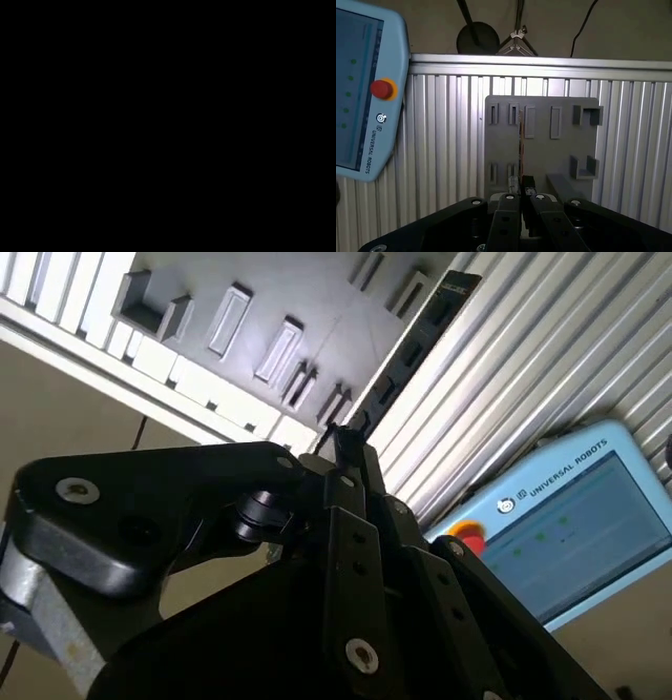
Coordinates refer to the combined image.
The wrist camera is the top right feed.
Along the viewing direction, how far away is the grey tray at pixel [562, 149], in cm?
38.5 centimeters
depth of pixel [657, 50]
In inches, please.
43.9 inches
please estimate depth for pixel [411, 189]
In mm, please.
400 millimeters
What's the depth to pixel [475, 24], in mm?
1097 millimeters
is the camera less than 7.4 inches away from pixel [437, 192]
no
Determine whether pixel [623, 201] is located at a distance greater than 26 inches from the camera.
no
